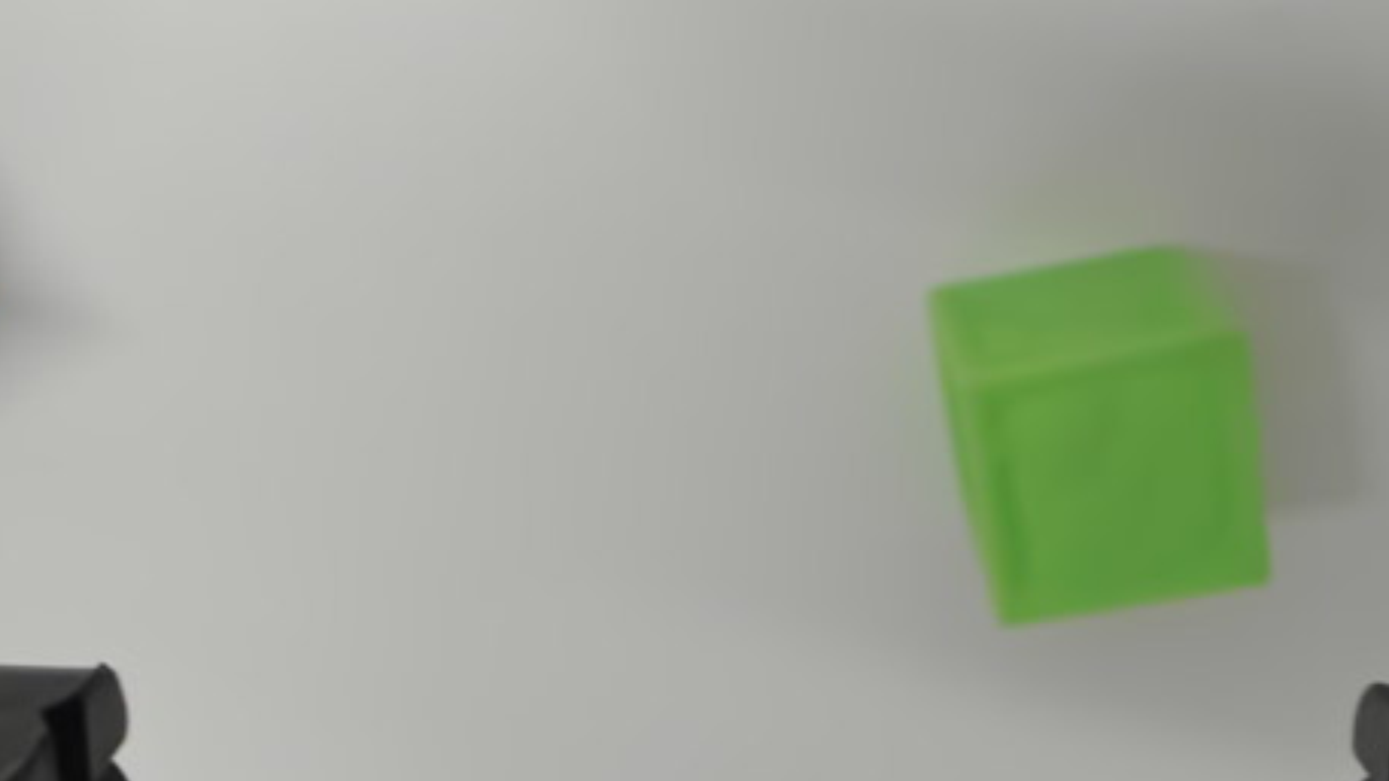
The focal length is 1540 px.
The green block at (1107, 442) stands 2.2 in high.
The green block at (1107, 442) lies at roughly 11.4 in from the camera.
